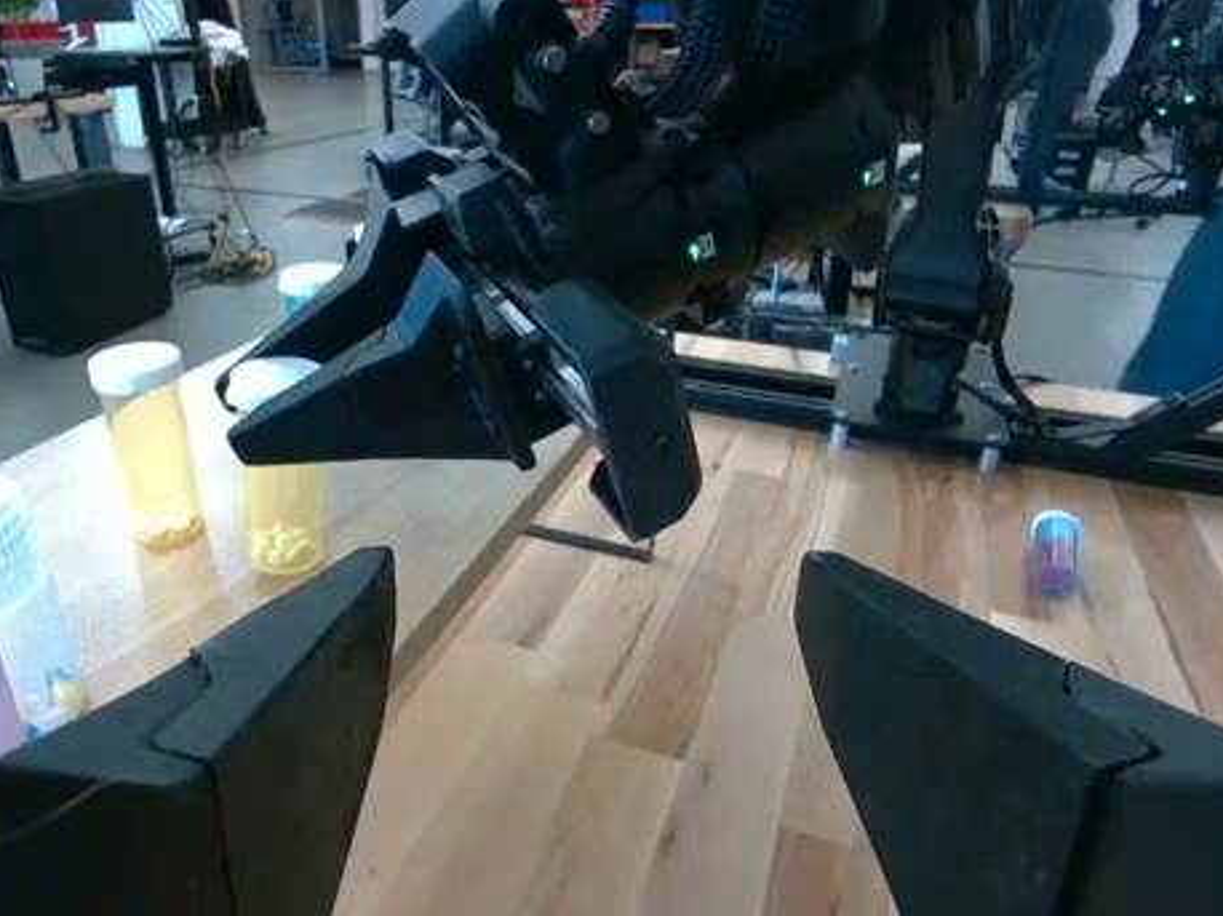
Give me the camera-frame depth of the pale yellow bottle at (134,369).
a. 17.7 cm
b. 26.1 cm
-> b
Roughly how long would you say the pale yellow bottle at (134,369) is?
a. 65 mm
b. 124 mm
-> a
